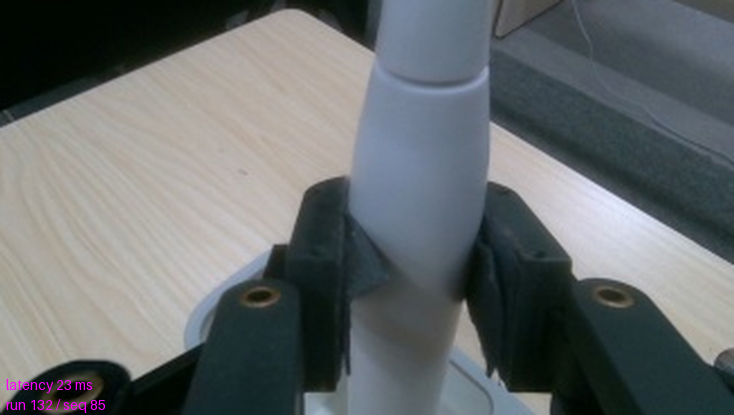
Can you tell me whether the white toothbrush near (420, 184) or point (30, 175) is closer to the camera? That's the white toothbrush near (420, 184).
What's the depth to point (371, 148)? Roughly 0.082 meters.
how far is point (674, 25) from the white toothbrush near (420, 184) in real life That's roughly 1.799 meters.
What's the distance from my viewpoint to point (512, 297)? About 0.077 meters from the camera.
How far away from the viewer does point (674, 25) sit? About 1.499 meters from the camera.
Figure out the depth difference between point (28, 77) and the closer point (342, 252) About 0.444 meters further away.
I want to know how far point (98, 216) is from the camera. Depth: 0.362 meters.
